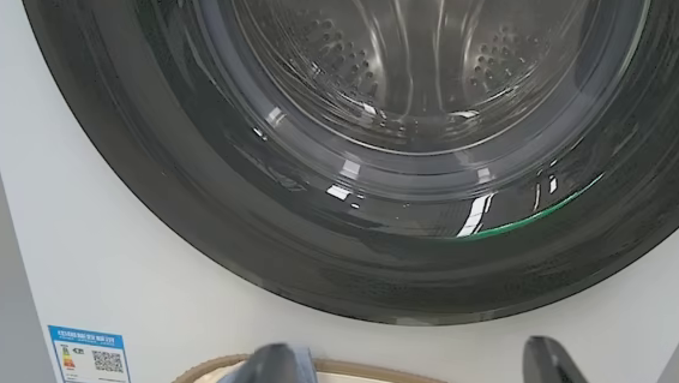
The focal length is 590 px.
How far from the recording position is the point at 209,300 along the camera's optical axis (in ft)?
1.713

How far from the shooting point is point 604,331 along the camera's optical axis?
50.2 cm

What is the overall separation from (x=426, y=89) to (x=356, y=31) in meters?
0.067

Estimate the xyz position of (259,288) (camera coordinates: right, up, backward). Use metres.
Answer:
(-0.069, -0.086, -0.512)

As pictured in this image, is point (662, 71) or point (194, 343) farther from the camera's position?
point (194, 343)

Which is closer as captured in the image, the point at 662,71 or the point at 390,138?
the point at 662,71

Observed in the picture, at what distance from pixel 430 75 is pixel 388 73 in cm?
3.2

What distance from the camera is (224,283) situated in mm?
513

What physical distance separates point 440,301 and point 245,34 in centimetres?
24.6

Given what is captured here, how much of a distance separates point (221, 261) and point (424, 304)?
0.161 metres

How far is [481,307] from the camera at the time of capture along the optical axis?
454 millimetres

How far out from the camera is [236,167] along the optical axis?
0.444 m

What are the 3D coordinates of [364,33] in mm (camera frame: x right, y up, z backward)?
(18, 115, -451)

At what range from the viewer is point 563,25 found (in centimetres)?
42.2

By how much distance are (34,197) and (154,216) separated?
0.303 ft

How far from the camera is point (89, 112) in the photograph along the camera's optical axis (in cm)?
42.6

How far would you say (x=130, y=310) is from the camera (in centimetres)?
53.6

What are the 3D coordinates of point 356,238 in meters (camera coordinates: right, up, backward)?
(0.012, -0.037, -0.450)

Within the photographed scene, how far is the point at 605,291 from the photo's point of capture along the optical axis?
0.481 m

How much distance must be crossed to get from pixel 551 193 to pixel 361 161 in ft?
0.498
